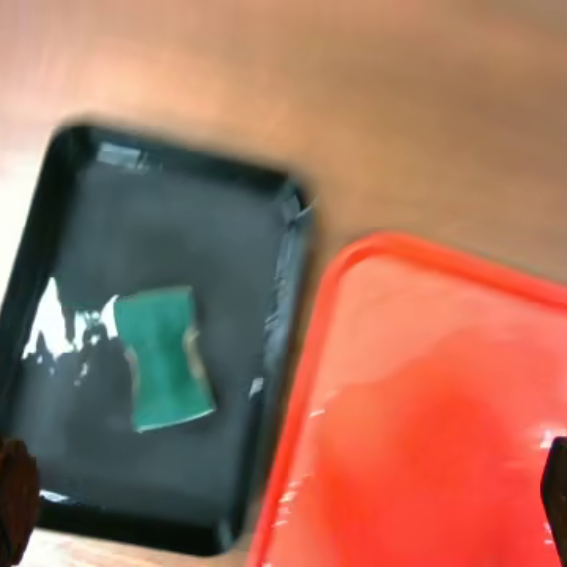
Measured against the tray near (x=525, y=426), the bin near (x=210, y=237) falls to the left in the image.
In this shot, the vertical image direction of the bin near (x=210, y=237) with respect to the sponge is up.
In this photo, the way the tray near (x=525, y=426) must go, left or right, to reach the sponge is left.
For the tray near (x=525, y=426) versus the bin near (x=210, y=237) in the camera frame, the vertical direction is down.
